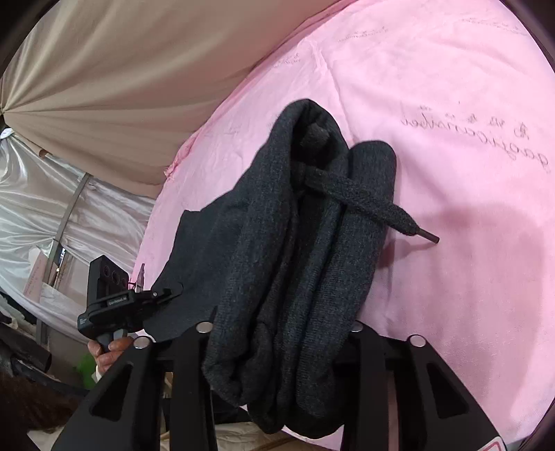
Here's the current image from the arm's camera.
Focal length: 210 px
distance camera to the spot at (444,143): 93 millimeters
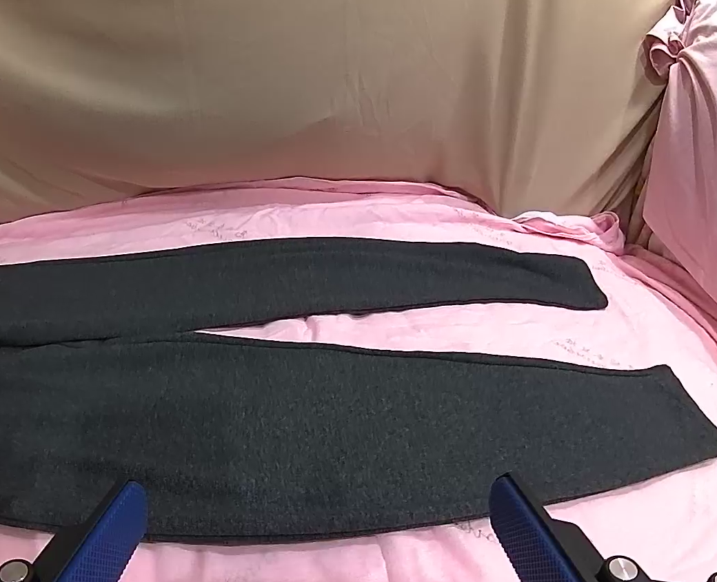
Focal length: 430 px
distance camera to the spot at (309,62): 457 millimeters
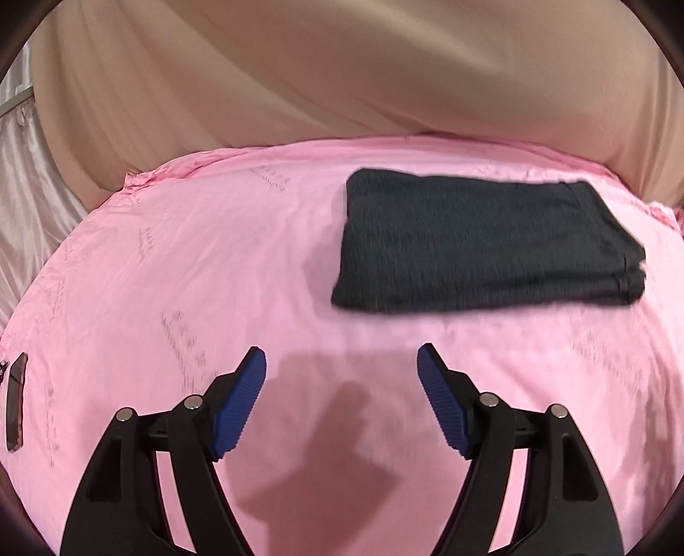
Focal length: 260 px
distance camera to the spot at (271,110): 353 millimeters
